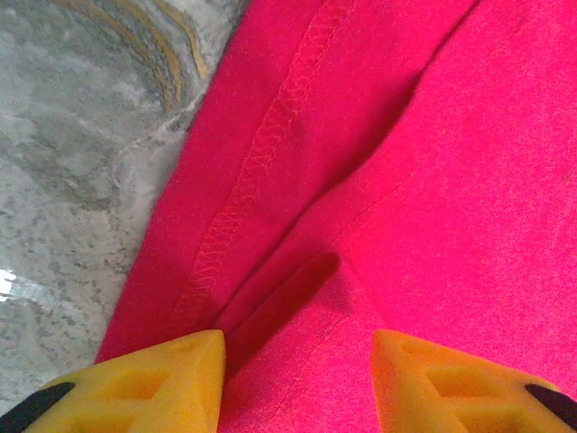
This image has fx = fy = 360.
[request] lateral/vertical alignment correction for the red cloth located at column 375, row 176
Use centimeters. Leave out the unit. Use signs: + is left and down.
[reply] -2, -4
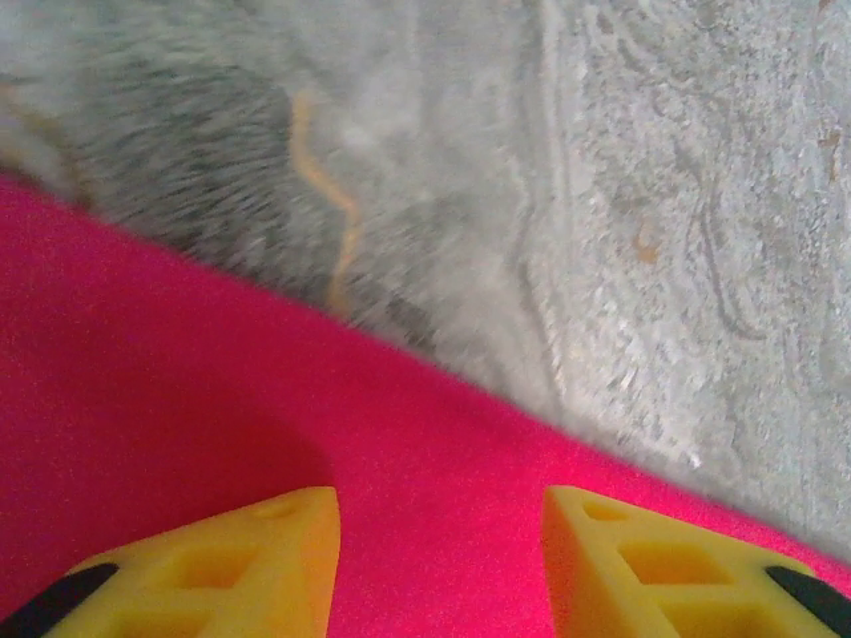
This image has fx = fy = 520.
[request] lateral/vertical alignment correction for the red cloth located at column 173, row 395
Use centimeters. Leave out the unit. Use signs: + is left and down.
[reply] 4, -3
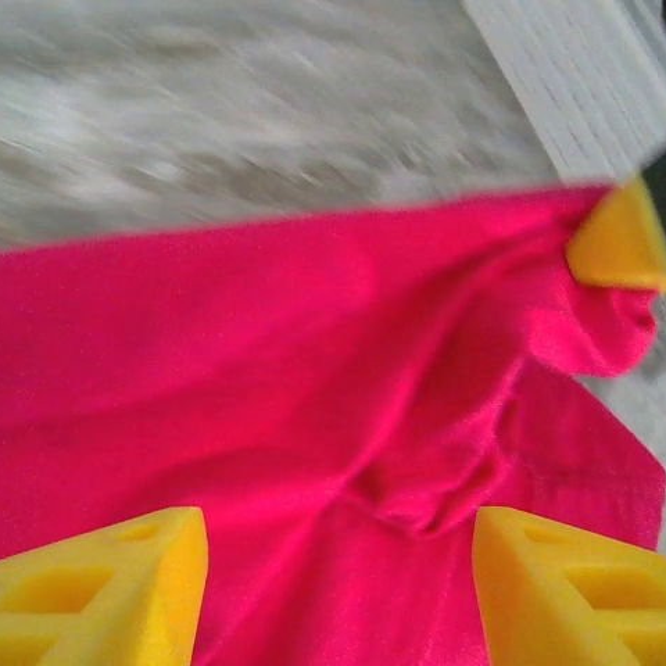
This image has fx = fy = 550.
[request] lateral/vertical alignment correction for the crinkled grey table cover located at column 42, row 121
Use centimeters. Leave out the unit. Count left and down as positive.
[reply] 14, -5
